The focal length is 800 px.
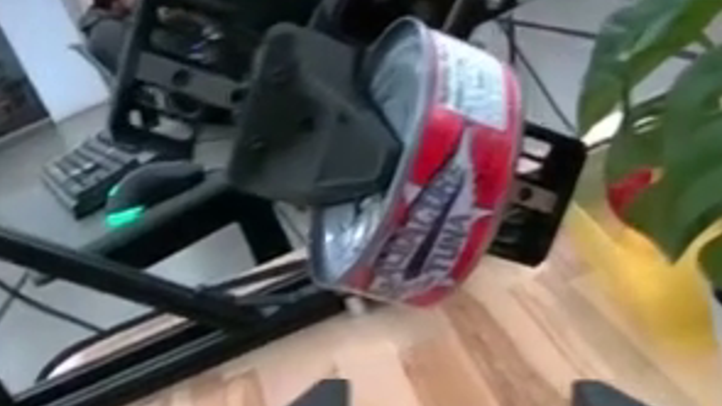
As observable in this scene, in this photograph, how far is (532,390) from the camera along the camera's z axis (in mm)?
457

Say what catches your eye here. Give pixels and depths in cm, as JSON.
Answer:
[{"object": "red-labelled can", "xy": [429, 167], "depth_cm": 21.3}]

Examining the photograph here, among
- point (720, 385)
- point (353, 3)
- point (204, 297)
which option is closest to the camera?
point (353, 3)

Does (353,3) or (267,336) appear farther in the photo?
(267,336)

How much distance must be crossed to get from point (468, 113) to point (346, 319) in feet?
1.433

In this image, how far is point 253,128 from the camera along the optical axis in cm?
27.5

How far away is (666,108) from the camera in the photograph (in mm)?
247

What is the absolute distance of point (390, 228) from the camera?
0.217m

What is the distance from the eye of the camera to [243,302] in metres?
0.650

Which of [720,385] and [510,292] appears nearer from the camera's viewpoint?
[720,385]

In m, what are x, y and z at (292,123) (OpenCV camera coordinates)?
(-0.023, -0.026, 0.274)

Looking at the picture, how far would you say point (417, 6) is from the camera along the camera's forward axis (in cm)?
31.6

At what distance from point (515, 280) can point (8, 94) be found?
5183 mm

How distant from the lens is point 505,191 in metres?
0.219

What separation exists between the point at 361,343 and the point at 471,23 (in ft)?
1.051

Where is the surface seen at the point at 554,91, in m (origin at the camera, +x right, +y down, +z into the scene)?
(0.809, -0.458, 3.346)

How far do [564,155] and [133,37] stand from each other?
0.174m

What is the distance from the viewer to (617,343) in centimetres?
46.5
